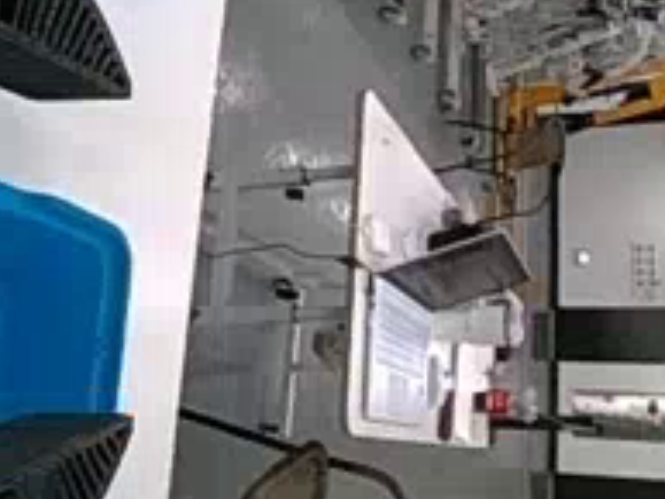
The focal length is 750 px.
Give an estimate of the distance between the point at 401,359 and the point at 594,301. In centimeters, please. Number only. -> 720.5
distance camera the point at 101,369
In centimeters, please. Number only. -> 44.4
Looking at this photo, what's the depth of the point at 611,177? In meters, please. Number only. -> 8.154
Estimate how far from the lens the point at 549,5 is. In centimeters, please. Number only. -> 515.7
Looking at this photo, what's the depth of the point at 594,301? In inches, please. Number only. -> 316.8
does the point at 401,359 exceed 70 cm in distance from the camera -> yes
